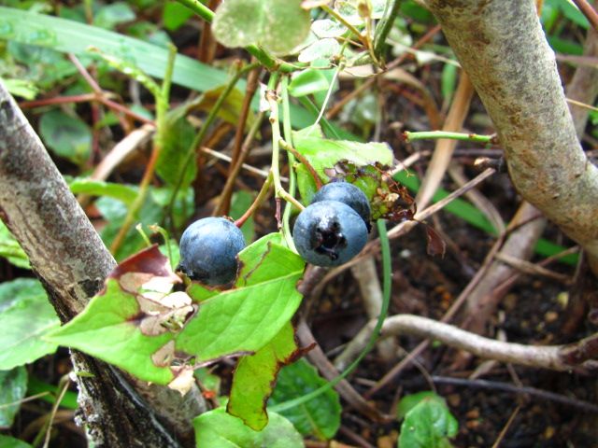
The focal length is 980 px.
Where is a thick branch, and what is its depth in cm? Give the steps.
Pixel: (482, 344)
Endpoints: (361, 331), (594, 357)
Apparent size = sqrt((594 - 361)^2 + (357 - 331)^2) = 234 px
Physical size: about 4.4 cm
Depth = focal length * physical size / apparent size = 980 * 4.4 / 234 = 18.4 cm
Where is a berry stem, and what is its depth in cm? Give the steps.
Pixel: (290, 155)
Endpoints: (286, 77), (293, 250)
Apparent size = sqrt((293 - 286)^2 + (250 - 77)^2) = 173 px
Physical size: about 2.6 cm
Depth = focal length * physical size / apparent size = 980 * 2.6 / 173 = 14.7 cm
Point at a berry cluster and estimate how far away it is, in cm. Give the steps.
Pixel: (309, 236)
Endpoints: (180, 259), (369, 216)
Apparent size = sqrt((369 - 180)^2 + (259 - 216)^2) = 194 px
Physical size: about 2.5 cm
Depth = focal length * physical size / apparent size = 980 * 2.5 / 194 = 12.6 cm
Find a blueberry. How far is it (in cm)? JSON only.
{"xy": [329, 233], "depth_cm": 12.1}
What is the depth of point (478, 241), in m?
0.242
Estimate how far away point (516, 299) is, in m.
0.227
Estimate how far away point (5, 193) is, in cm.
11.6
